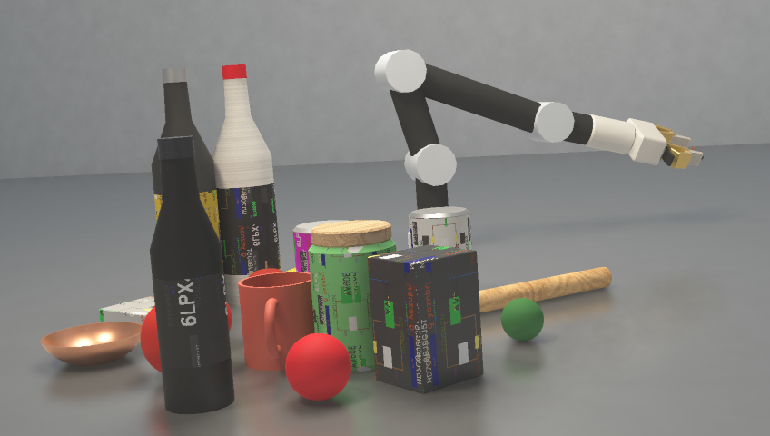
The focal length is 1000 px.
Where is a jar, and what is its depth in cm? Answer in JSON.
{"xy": [347, 282], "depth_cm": 91.5}
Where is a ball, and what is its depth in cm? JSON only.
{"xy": [318, 367], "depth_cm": 82.4}
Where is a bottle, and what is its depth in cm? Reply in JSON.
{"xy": [243, 189], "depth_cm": 123.6}
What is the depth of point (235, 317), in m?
1.196
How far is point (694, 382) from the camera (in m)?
0.831
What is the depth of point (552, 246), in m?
1.543
